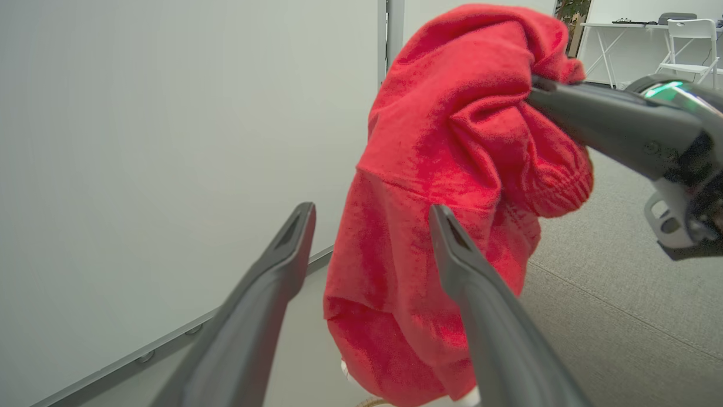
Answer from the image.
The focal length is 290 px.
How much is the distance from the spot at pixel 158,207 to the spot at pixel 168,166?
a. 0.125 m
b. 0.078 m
b.
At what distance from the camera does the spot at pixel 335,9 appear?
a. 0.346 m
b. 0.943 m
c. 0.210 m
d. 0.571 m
d.
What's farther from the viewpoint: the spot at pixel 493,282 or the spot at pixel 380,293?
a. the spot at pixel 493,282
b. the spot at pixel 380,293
b.
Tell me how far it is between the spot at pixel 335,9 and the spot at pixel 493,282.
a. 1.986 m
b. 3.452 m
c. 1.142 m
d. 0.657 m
d.
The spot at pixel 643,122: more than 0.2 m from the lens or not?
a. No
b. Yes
a.
